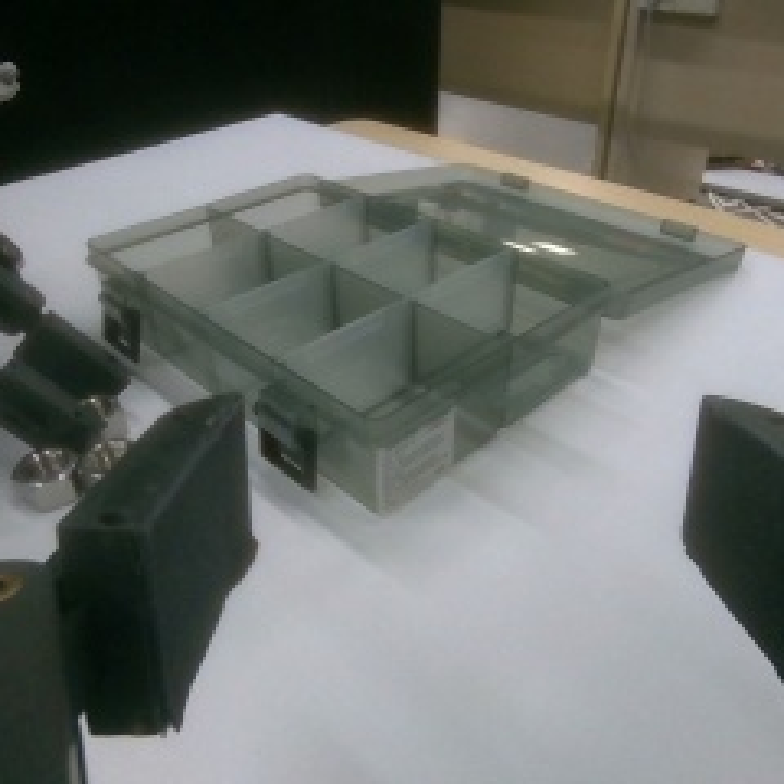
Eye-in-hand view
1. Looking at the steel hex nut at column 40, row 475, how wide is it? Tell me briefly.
Maybe 2.0 cm.
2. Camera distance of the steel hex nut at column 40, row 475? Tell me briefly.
Close to 24.1 cm.
